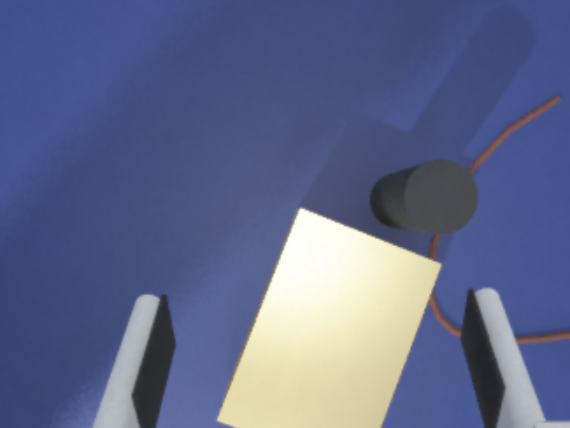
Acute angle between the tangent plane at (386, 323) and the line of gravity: 90°
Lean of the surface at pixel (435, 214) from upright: 90°
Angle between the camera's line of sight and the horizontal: 89°
